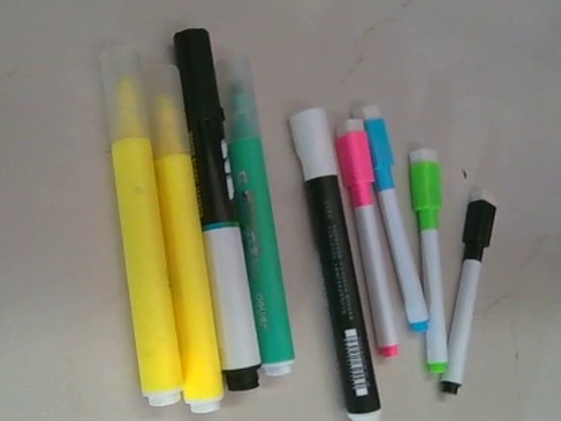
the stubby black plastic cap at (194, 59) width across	13 mm
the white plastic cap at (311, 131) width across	16 mm
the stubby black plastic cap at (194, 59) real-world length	37 mm
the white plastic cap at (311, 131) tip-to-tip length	30 mm
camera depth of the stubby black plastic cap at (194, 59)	210 mm
